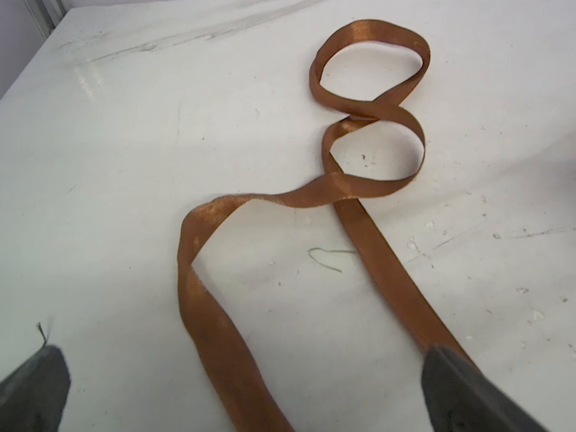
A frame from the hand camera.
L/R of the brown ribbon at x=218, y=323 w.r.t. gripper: left
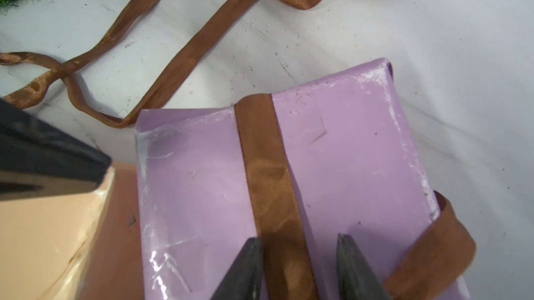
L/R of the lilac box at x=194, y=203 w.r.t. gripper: left
